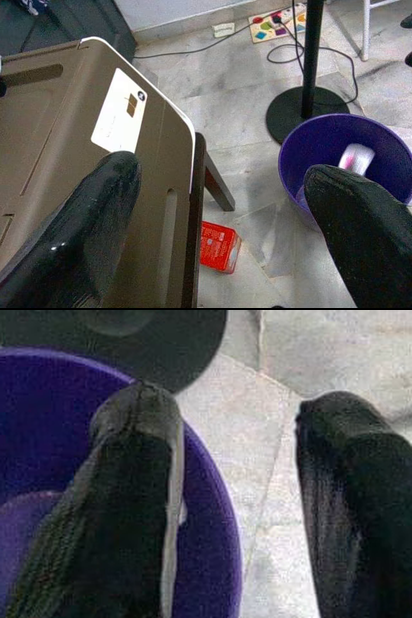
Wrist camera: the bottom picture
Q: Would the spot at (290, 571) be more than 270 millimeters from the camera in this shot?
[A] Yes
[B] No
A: A
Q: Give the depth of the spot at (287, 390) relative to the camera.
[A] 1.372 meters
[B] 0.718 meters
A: B
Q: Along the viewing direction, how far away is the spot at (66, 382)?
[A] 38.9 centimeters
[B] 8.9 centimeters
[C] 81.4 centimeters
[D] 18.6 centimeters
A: A
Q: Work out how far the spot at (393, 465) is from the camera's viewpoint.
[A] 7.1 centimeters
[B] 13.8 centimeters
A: A
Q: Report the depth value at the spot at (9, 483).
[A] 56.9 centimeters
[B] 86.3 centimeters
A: A
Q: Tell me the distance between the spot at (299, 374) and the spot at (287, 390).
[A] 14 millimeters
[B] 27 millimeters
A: B
